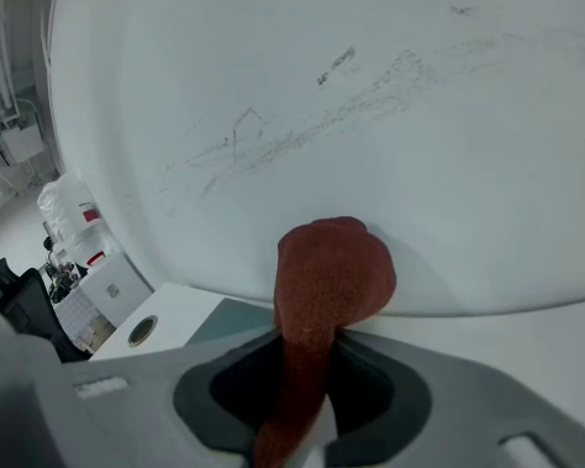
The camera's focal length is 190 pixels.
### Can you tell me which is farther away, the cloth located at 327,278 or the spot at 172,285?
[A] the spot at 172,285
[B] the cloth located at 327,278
[A]

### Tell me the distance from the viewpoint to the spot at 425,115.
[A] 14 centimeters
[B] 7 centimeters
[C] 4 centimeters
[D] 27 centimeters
[B]

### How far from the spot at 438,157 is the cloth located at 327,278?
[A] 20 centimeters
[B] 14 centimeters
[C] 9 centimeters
[C]

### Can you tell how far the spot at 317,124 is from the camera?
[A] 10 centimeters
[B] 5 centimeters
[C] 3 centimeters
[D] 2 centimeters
[A]

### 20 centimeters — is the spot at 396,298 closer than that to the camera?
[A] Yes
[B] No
[A]

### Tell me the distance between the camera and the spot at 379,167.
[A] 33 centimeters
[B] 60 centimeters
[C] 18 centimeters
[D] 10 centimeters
[D]

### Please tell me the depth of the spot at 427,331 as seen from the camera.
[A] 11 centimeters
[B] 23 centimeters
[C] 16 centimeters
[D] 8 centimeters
[A]

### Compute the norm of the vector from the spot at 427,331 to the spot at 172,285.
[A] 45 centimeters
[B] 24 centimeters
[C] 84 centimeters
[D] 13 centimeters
[A]

